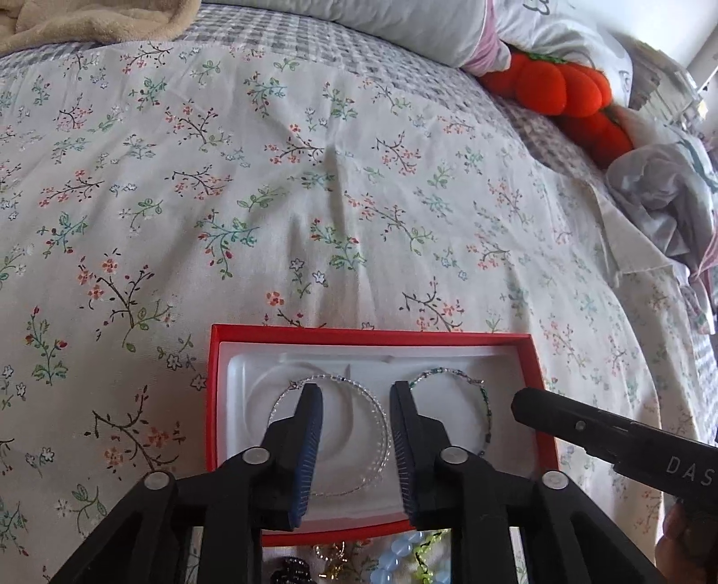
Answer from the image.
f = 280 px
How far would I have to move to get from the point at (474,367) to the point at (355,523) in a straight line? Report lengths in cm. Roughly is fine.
About 11 cm.
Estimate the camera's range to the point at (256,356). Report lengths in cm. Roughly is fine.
The point at (256,356) sits about 15 cm away.
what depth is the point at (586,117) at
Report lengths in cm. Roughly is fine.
Roughly 56 cm from the viewpoint.
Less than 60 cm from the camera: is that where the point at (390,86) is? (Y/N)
Y
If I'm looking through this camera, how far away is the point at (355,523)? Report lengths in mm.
Maybe 122 mm.
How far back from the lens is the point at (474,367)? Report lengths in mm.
Estimated at 183 mm.
